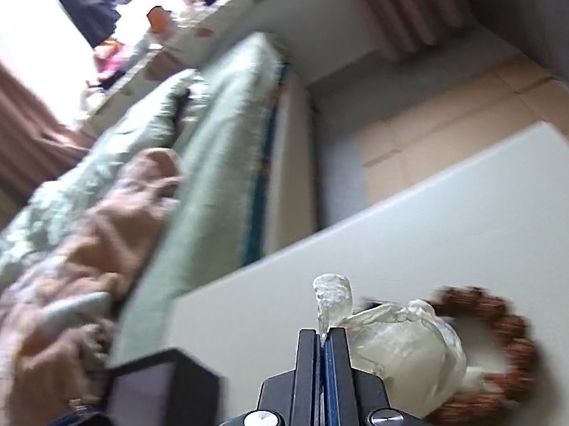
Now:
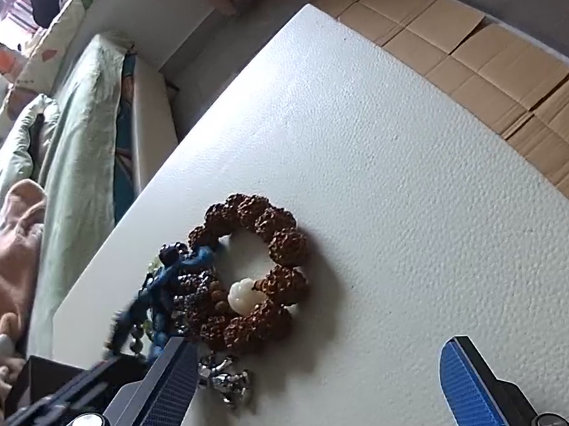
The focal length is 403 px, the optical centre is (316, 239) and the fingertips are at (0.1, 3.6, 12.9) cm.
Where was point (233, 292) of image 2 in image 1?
[461, 374]
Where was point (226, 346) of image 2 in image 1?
[443, 420]
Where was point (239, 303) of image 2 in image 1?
[468, 387]
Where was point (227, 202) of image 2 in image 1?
[466, 291]
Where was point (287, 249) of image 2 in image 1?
[529, 357]
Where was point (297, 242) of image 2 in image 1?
[533, 353]
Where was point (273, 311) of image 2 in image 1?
[499, 403]
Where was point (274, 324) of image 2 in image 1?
[494, 413]
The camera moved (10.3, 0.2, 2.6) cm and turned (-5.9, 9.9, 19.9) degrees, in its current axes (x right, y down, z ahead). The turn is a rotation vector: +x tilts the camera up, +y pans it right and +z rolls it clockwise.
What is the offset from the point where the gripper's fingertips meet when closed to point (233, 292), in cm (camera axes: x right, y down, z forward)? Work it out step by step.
In image 1: (461, 374)
Lens distortion: too large to triangulate
Depth by eye ≈ 19.8 cm
Right of the camera = (x - centre x) * depth / focal length = (233 - 316) * 19.8 / 403 = -4.1 cm
Down from the camera = (y - centre y) * depth / focal length = (292 - 239) * 19.8 / 403 = 2.6 cm
Offset = (right, down, depth) - fingertips = (-4.1, 2.6, 19.8) - (0.1, 3.6, 12.9) = (-4.2, -1.0, 6.9) cm
Would the fingertips close on that exact spot? no
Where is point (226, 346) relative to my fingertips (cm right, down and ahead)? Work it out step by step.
In image 1: (443, 420)
Lens distortion: too large to triangulate
Depth by eye ≈ 18.6 cm
Right of the camera ≈ -4.3 cm
Down from the camera ≈ 5.2 cm
Offset = (right, down, depth) - fingertips = (-4.3, 5.2, 18.6) - (0.1, 3.6, 12.9) = (-4.4, 1.6, 5.7) cm
Would the fingertips close on that exact spot? no
